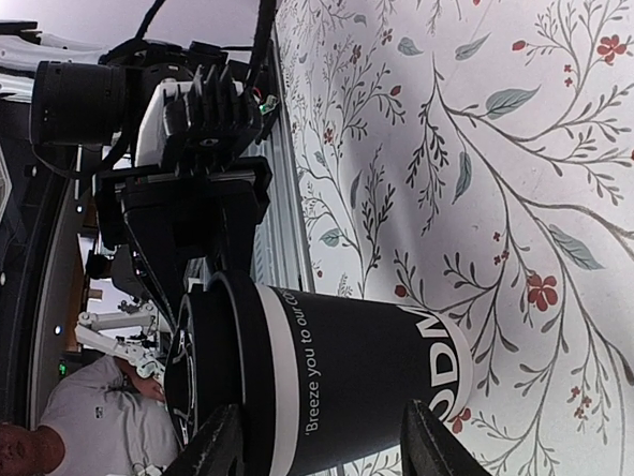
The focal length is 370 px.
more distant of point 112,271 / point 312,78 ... Point 112,271
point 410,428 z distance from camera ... 9 centimetres
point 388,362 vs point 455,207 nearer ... Point 388,362
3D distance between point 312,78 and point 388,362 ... 32 centimetres
